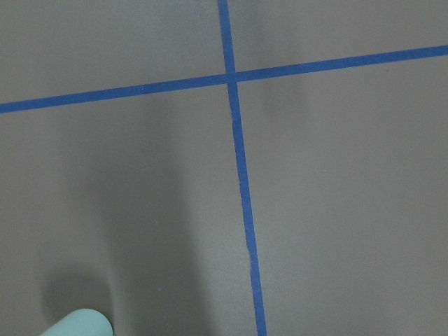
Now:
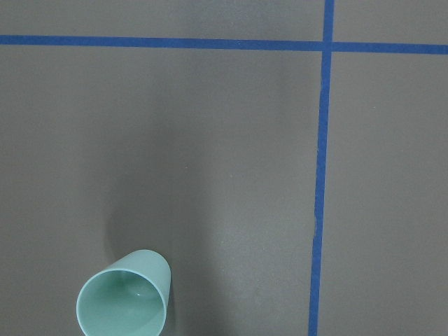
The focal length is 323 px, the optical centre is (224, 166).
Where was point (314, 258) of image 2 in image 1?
[254, 292]
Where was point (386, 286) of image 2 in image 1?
[332, 310]
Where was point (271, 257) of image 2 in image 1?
[211, 298]
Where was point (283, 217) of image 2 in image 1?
[215, 256]
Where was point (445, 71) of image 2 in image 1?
[355, 83]
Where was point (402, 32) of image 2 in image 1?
[305, 51]
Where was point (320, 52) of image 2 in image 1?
[225, 85]
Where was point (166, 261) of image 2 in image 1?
[104, 318]
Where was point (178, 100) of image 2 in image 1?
[90, 154]
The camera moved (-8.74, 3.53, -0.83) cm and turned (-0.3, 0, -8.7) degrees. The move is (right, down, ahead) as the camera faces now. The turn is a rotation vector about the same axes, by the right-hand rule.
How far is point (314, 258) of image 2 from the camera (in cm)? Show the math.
Same point in image 1: (254, 292)
Lens distortion: small
With the camera's turn undone = (254, 292) rotated by (0.3, 0, 8.7) degrees = (235, 293)
Disparity in x = 235 − 314 = -79 px
Pixels from centre = 235 − 224 = 11 px
Depth = (focal length × move right − pixels from centre × move ahead) / disparity = (323 × (-8.74) − 11 × (-0.83)) / (-79) = (-2823.02 − (-9.13)) / (-79) = -2813.89 / (-79) = 35.6 cm
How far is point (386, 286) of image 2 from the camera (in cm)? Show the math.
Same point in image 1: (332, 310)
Lens distortion: small
With the camera's turn undone = (332, 310) rotated by (0.3, 0, 8.7) degrees = (309, 323)
Disparity in x = 309 − 386 = -77 px
Pixels from centre = 309 − 224 = 85 px
Depth = (focal length × move right − pixels from centre × move ahead) / disparity = (323 × (-8.74) − 85 × (-0.83)) / (-77) = (-2823.02 − (-70.55)) / (-77) = -2752.47 / (-77) = 35.7 cm
